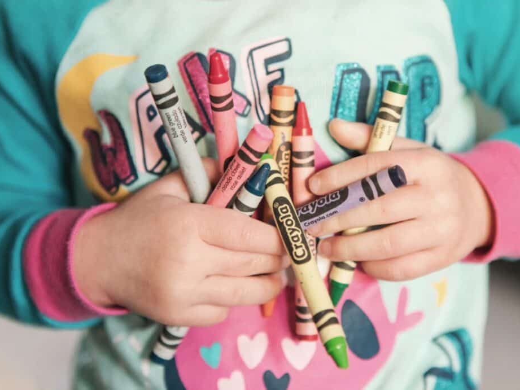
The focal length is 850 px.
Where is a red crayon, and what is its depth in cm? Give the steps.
Pixel: (300, 198)
Opposite edges: (301, 101), (305, 339)
Apparent size = √((305 - 301)² + (339 - 101)²) = 238 px
Physical size ≈ 9.0 cm
Depth = focal length × physical size / apparent size = 850 × 9.0 / 238 = 32.1 cm
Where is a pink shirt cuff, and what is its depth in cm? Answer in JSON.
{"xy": [510, 198], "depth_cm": 35.7}
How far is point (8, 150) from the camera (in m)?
0.412
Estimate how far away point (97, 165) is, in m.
0.385
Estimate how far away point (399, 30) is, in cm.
35.5
